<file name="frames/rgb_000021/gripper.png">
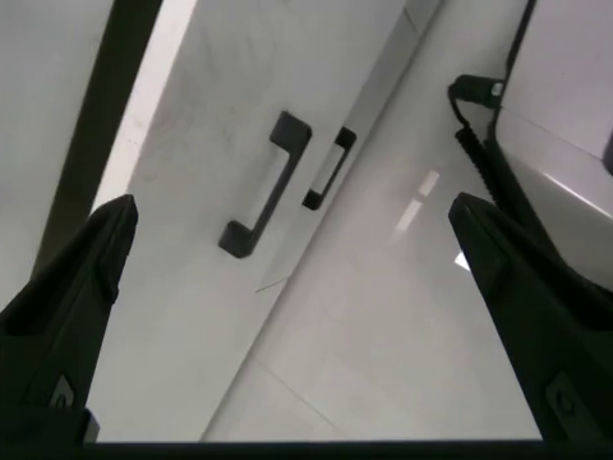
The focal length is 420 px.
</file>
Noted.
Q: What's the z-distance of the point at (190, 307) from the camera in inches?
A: 13.2 inches
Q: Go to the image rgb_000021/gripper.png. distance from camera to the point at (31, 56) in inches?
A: 5.6 inches
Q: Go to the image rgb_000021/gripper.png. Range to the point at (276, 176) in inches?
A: 12.9 inches
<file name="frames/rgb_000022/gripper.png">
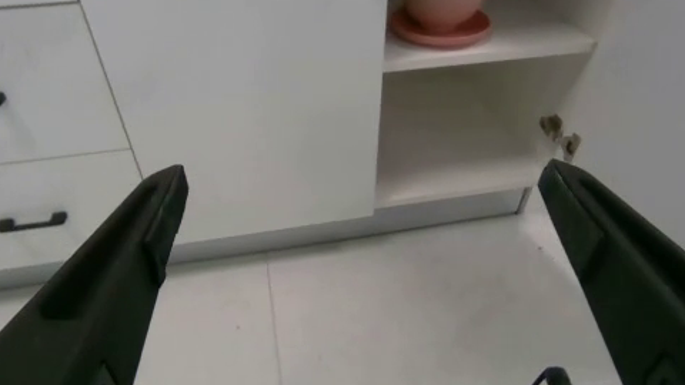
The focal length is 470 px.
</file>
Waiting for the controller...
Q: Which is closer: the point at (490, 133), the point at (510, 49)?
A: The point at (510, 49)
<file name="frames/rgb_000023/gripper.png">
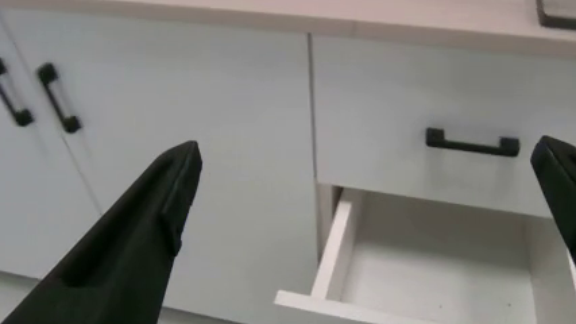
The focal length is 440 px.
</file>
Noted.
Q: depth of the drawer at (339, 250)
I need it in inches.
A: 22.2 inches
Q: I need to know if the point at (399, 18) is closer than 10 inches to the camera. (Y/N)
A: N
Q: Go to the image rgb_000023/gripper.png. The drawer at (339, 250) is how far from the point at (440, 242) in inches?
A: 9.5 inches
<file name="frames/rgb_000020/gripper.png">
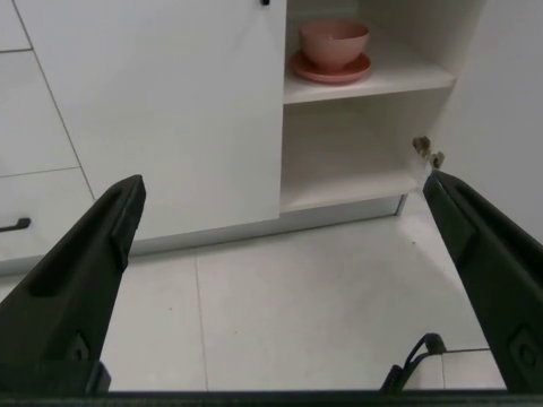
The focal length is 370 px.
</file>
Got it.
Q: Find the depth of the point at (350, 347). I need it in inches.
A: 29.9 inches
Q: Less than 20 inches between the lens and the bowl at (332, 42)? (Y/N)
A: N
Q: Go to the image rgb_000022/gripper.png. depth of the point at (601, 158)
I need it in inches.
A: 32.2 inches
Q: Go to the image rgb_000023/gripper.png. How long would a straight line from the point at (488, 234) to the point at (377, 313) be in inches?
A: 14.3 inches
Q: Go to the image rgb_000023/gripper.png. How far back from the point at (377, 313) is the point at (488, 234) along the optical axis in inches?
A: 10.3 inches
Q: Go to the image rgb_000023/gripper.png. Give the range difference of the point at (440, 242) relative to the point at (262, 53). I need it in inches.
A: 8.8 inches
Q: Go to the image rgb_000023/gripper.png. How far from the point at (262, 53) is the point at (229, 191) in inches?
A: 9.1 inches
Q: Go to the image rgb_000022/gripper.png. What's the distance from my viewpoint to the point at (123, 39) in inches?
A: 23.7 inches
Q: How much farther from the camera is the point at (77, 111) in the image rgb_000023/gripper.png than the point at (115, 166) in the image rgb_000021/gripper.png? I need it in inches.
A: 17.6 inches
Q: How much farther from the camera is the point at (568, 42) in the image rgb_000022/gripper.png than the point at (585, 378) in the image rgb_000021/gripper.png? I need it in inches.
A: 27.6 inches
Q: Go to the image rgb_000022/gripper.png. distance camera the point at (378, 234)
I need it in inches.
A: 38.3 inches
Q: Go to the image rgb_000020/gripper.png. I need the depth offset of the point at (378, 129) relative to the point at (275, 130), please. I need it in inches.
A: 13.9 inches
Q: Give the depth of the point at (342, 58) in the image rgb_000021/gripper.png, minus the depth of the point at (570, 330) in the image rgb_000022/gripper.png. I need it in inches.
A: -20.0 inches
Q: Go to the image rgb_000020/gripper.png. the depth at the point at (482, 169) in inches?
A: 29.9 inches
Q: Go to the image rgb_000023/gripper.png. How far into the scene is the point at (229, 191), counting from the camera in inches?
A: 25.6 inches
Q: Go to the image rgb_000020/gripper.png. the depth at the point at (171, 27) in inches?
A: 22.2 inches
